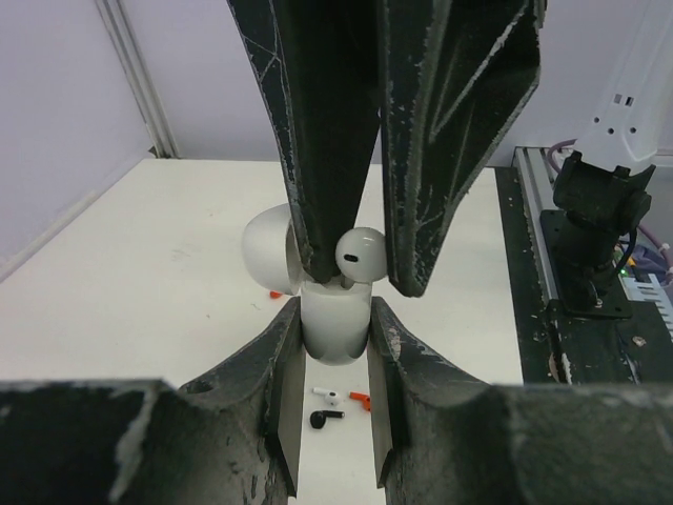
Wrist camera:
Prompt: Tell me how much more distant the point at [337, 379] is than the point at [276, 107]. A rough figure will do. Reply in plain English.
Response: The difference in camera distance, the point at [337, 379] minus the point at [276, 107], is 319 mm.

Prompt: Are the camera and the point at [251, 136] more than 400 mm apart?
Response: Yes.

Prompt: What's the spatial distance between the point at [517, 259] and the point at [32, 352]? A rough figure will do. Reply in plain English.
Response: From the point at [517, 259] to the point at [32, 352] it is 613 mm.

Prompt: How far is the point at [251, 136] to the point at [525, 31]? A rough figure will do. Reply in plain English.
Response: The distance from the point at [251, 136] to the point at [525, 31] is 807 mm.

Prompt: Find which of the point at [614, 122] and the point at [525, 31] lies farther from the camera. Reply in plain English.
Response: Given the point at [614, 122] and the point at [525, 31], the farther one from the lens is the point at [614, 122].

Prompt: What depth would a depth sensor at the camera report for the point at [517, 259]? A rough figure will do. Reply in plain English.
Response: The scene depth at the point at [517, 259] is 543 mm.

